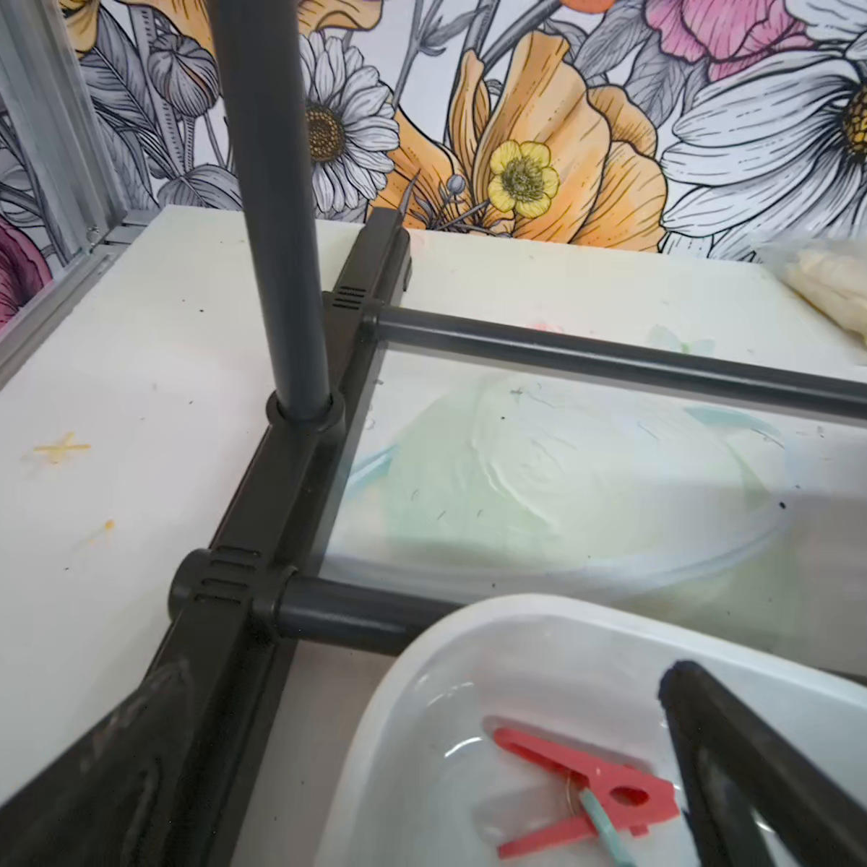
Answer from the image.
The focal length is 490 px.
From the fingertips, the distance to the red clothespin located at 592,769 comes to 0.09 m.
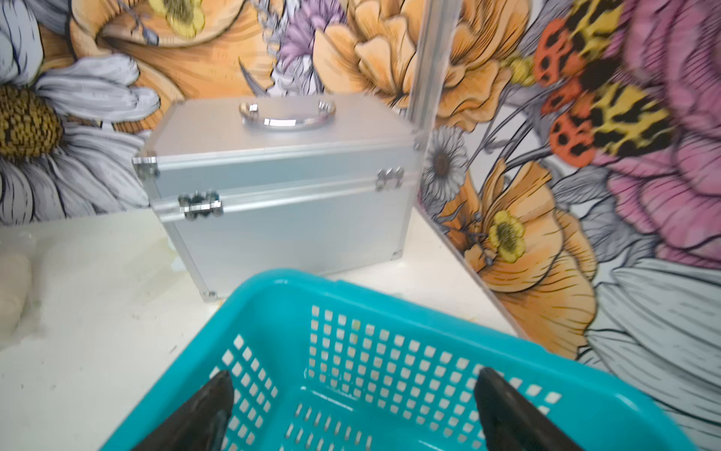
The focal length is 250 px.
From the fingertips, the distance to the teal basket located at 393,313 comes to 0.09 m.
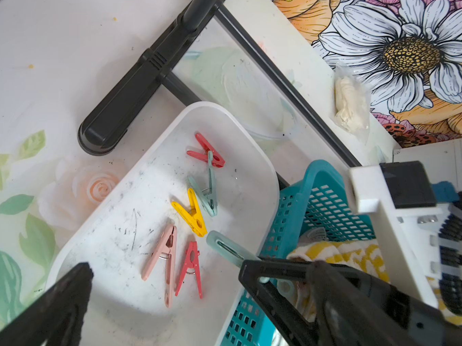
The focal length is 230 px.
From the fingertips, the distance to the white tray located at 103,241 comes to 0.18 m.
